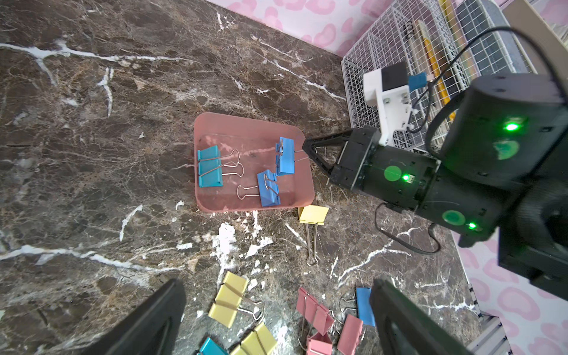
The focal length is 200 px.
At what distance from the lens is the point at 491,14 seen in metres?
0.314

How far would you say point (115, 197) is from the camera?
236 mm

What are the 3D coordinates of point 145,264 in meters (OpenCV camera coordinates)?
(-0.154, 0.095, 0.231)

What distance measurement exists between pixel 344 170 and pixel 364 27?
1.672ft

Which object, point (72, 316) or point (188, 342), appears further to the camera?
point (188, 342)

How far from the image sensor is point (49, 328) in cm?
18.5

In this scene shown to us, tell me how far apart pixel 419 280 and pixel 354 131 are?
0.418 metres

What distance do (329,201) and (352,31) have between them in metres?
0.449

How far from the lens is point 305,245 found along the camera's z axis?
33.5 centimetres

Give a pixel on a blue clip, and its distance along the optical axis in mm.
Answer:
[285, 156], 300 mm

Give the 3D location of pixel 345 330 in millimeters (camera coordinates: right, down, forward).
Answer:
(108, 228, 314)

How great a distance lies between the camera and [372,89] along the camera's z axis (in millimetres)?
230

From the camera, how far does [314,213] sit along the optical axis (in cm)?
34.2

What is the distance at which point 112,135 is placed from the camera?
0.830 ft

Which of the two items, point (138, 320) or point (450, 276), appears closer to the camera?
point (138, 320)

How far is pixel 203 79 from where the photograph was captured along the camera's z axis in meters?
0.338

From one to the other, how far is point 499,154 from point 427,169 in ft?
0.188

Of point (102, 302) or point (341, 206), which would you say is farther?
point (341, 206)
